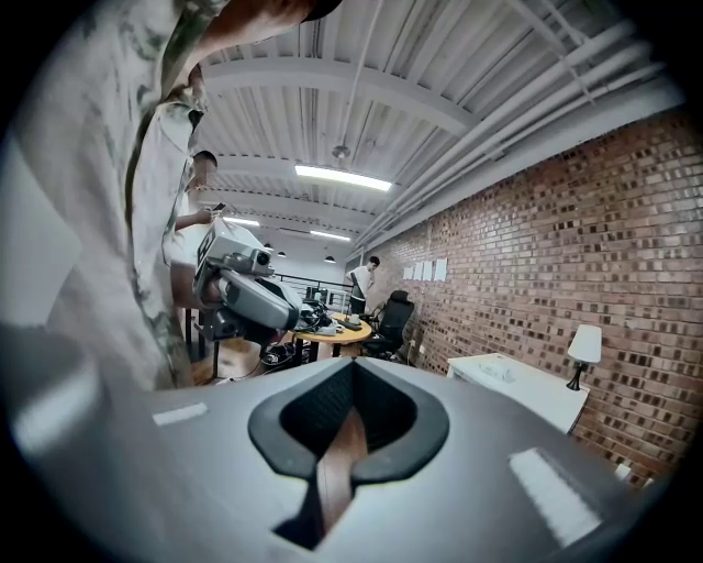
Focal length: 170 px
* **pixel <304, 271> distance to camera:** 509.4 centimetres
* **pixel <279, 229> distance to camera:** 468.3 centimetres
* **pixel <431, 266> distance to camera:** 220.9 centimetres
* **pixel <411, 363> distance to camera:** 223.4 centimetres
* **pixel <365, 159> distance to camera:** 212.3 centimetres
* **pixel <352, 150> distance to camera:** 195.2 centimetres
